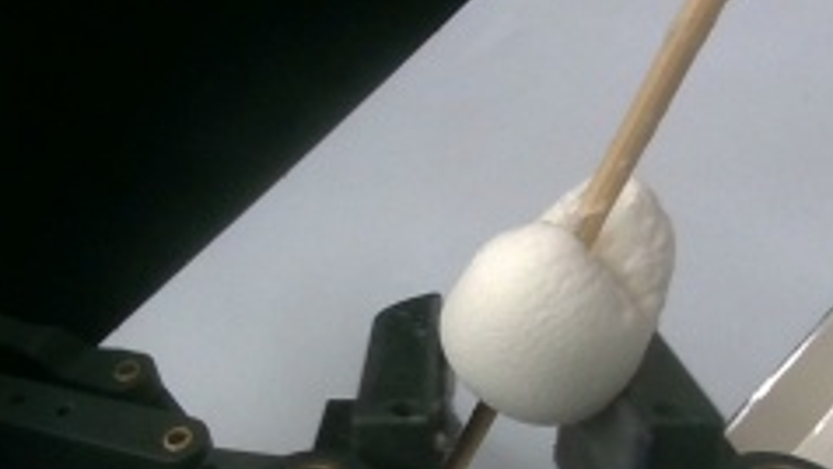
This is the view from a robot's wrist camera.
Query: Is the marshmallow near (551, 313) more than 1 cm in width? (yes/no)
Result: yes
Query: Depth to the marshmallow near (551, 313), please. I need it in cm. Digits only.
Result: 7.6
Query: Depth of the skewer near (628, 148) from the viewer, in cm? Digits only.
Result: 7.5
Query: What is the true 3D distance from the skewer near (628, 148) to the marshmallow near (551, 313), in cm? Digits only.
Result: 1.8
